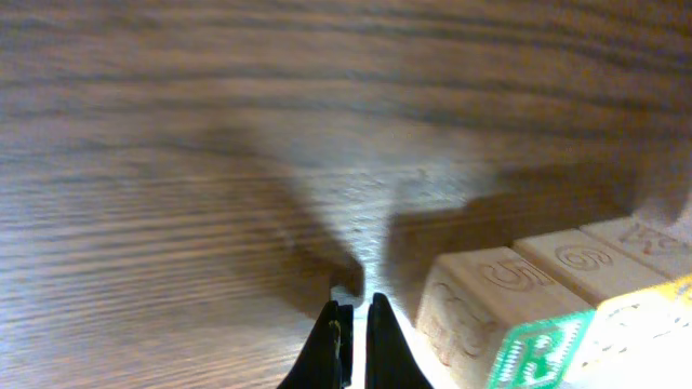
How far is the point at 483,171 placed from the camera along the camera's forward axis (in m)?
0.096

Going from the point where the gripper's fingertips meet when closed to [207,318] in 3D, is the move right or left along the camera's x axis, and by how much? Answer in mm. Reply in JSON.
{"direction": "left", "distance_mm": 32}

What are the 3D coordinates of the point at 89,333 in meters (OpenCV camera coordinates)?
(-0.055, 0.030, 0.074)

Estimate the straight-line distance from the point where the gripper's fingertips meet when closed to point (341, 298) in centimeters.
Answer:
0.5

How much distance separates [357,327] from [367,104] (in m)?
0.064

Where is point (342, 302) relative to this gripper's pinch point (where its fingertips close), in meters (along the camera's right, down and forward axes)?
(0.000, -0.004, 0.002)

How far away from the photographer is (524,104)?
92 millimetres

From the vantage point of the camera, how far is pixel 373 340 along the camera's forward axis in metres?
0.074

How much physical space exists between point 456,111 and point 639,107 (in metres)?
0.069

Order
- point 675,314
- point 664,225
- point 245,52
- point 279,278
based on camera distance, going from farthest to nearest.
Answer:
point 664,225
point 675,314
point 279,278
point 245,52

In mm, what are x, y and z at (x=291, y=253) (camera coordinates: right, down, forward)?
(-13, 14, 85)

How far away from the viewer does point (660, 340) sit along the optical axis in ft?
0.370

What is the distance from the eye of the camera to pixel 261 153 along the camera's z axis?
0.073 m

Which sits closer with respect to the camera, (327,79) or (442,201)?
(327,79)

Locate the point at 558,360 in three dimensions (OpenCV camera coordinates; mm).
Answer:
(55, 43, 91)

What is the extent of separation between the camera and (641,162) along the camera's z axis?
0.397ft

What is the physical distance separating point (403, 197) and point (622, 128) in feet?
0.256

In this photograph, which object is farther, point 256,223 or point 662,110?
point 662,110

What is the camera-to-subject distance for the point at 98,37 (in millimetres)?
56

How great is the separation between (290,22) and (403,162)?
4.0 centimetres

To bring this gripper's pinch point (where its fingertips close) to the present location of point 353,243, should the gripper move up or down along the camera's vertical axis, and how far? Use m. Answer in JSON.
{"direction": "up", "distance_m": 0.021}

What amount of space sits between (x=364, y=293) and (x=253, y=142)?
2.08 inches

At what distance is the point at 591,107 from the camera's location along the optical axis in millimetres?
101

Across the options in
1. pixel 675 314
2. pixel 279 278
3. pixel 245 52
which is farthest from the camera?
pixel 675 314

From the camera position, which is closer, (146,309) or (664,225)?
(146,309)

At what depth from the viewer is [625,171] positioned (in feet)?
0.393
